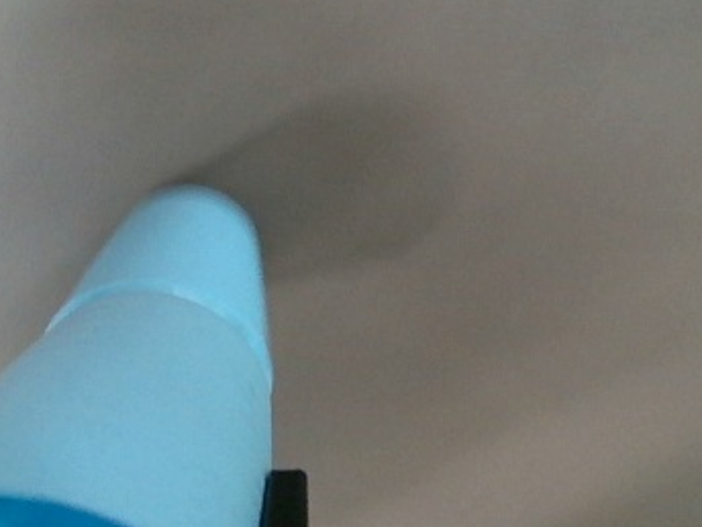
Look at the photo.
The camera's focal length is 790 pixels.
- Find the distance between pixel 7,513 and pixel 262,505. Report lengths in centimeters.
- Just about 6.3 centimeters.
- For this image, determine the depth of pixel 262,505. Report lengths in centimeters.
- Roughly 14.9 centimeters.
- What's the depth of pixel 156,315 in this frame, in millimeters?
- About 171 millimeters from the camera.
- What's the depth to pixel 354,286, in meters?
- It's 0.338 meters away.
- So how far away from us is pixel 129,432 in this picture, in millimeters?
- It's about 125 millimeters away.
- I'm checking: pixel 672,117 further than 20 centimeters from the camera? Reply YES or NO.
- YES.
